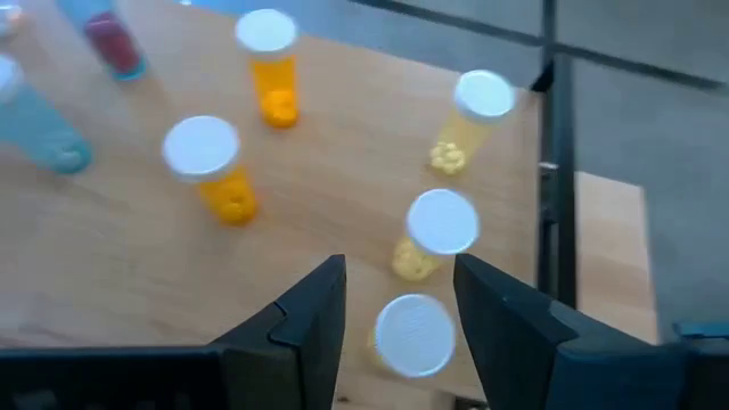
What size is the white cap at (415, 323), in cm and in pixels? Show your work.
Actual span ~ 2.6 cm
Opposite edges: (415, 294), (415, 377)
Apparent span = 377 - 294 = 83 px
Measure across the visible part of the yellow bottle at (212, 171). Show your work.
Actual span ~ 2.3 cm
Opposite edges: (197, 187), (239, 145)
Apparent span = sqrt((239 - 197)**2 + (187 - 145)**2) = 59 px
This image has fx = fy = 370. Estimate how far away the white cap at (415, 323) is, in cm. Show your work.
Distance from the camera = focal length * actual span / apparent span = 370 * 2.6 / 83 = 11.6 cm
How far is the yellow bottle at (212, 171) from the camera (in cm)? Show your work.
Distance from the camera = focal length * actual span / apparent span = 370 * 2.3 / 59 = 14.4 cm
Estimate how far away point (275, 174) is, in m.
0.207
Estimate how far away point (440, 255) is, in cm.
13.6
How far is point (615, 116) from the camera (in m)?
1.554
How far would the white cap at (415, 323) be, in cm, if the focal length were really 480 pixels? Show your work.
Distance from the camera = focal length * actual span / apparent span = 480 * 2.6 / 83 = 15.0 cm
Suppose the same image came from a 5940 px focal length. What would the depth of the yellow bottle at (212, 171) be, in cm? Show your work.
Distance from the camera = focal length * actual span / apparent span = 5940 * 2.3 / 59 = 231.6 cm
